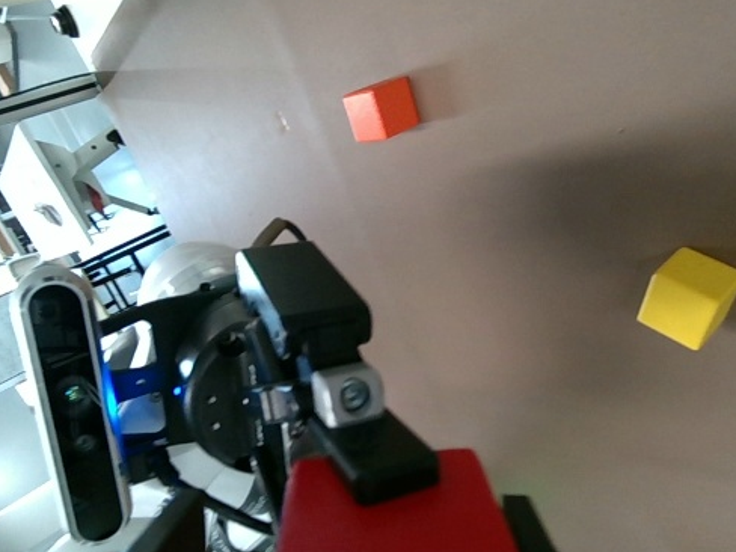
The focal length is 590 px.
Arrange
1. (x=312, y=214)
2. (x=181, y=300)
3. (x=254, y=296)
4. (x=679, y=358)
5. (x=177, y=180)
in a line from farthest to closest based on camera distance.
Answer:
(x=177, y=180), (x=312, y=214), (x=679, y=358), (x=181, y=300), (x=254, y=296)

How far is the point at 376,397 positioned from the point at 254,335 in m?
0.058

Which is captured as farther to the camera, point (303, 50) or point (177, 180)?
point (177, 180)

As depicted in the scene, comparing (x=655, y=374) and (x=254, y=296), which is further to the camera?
(x=655, y=374)

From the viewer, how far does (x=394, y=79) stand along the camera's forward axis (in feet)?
1.903

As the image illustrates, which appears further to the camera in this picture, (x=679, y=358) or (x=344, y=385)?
(x=679, y=358)

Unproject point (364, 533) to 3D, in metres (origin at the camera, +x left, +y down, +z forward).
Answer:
(0.001, 0.060, 0.133)

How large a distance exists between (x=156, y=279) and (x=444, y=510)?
0.912 feet

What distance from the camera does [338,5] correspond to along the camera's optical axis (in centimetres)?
61.2

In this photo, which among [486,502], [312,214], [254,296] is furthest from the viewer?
[312,214]

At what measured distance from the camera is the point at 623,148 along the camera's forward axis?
44.3cm

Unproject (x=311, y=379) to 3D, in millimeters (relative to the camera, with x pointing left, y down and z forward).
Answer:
(18, 34, 190)

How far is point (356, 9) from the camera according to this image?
59.3cm

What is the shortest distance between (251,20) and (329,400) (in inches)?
26.93

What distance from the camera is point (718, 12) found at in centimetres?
35.4

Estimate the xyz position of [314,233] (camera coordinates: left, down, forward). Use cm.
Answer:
(7.9, -6.3, 88.1)

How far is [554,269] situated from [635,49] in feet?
0.700

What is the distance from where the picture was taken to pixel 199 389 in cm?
27.1

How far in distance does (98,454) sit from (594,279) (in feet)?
1.389

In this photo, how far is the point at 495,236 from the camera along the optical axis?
0.593 metres

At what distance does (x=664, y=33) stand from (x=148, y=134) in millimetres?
1050

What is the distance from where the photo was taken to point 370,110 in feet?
1.892

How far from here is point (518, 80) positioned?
0.488 meters
